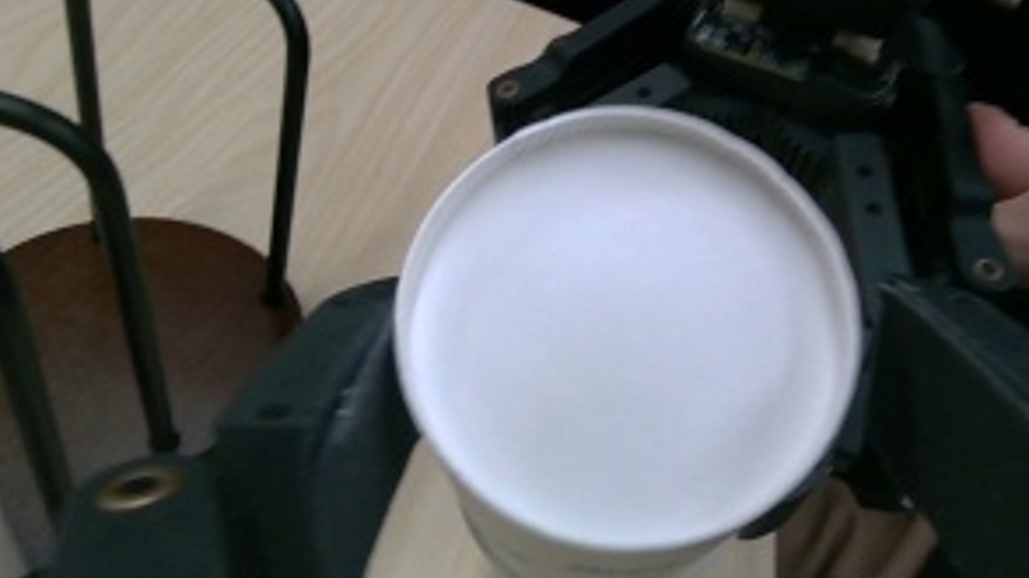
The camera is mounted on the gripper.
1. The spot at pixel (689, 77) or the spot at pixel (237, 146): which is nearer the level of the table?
The spot at pixel (237, 146)
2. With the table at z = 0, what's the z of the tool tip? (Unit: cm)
15.0 centimeters
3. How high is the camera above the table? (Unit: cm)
22.9 centimeters
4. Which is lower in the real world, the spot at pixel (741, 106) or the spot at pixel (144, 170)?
The spot at pixel (144, 170)
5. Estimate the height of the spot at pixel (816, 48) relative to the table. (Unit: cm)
16.5 centimeters
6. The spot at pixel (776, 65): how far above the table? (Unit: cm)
16.1 centimeters
